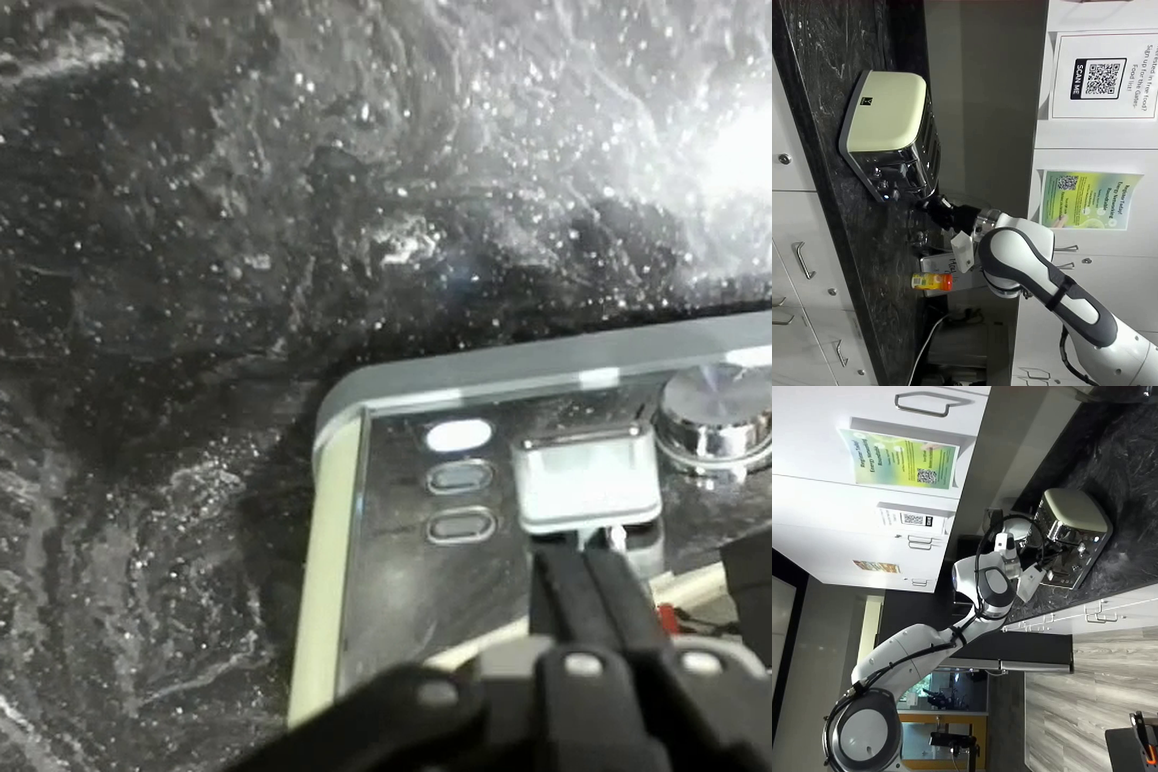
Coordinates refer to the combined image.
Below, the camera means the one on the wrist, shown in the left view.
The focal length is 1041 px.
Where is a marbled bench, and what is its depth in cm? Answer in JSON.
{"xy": [108, 319], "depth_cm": 30.4}
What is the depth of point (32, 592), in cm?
38.3
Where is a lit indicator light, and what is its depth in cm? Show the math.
Pixel: (461, 436)
Edges: (425, 439), (492, 432)
Apparent size = √((492 - 425)² + (439 - 432)²) = 67 px
Physical size ≈ 1.7 cm
Distance from the camera = focal length · physical size / apparent size = 1041 · 1.7 / 67 = 26.4 cm
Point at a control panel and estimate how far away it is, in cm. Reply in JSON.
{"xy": [394, 605], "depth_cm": 23.5}
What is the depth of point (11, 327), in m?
0.308
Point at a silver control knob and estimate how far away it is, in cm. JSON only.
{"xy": [719, 416], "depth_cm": 24.6}
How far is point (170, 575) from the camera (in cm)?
37.2
